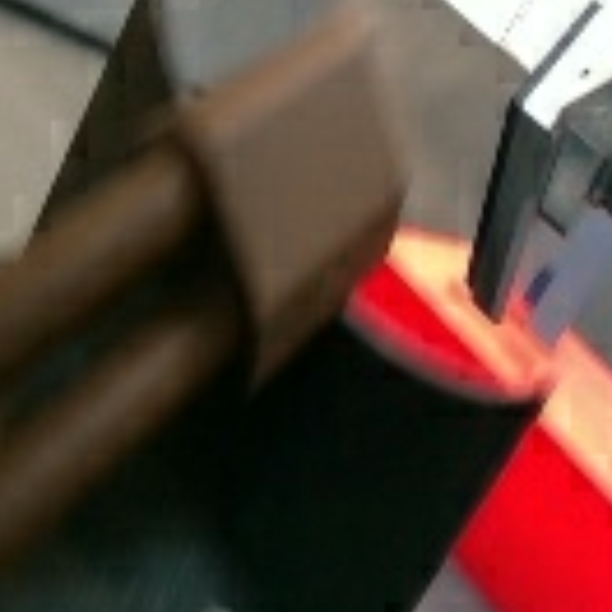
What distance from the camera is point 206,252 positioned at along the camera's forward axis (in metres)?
0.123

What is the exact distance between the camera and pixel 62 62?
347 mm

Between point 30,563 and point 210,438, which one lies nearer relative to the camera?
point 30,563

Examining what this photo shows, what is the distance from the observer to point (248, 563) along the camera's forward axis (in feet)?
0.529

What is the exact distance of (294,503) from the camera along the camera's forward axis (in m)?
0.156

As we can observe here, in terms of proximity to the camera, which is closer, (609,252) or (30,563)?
(30,563)

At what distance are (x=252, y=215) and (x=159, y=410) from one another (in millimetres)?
29

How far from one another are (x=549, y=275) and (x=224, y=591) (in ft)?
0.798

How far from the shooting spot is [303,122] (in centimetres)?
13.0

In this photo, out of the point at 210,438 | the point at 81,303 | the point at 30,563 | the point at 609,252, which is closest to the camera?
the point at 81,303

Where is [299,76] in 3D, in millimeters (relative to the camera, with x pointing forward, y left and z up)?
(131, 1, 32)

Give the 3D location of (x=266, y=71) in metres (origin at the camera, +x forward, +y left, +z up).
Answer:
(0.129, 0.007, 0.032)

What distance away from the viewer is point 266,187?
4.81 inches

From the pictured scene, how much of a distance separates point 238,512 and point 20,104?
17.9cm

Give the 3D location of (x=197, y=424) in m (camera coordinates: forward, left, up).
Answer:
(0.167, 0.025, -0.020)

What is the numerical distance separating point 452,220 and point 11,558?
497 millimetres

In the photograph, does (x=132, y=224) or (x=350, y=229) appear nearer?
(x=132, y=224)

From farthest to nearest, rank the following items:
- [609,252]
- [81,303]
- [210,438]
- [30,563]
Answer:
[609,252] > [210,438] > [30,563] > [81,303]

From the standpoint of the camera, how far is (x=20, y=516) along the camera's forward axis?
0.109 m

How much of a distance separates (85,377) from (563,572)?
0.183 metres

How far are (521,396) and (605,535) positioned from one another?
12.3 centimetres

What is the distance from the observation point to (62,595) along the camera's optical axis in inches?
5.04

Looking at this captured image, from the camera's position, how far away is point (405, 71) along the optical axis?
0.602 metres
